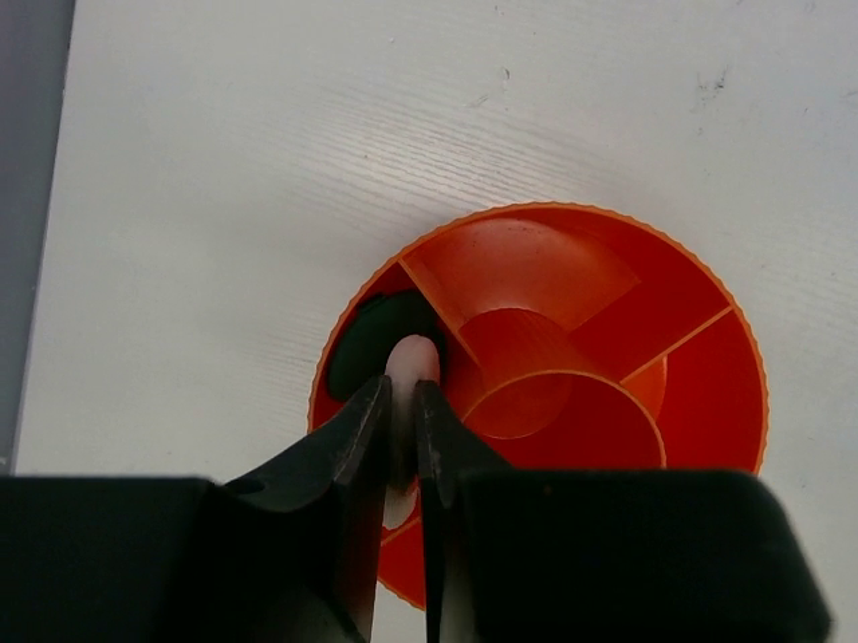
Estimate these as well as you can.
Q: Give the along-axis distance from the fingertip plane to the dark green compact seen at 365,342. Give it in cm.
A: 2 centimetres
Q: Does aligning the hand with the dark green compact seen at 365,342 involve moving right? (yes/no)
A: no
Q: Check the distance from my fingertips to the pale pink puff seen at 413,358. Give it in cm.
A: 1 centimetre
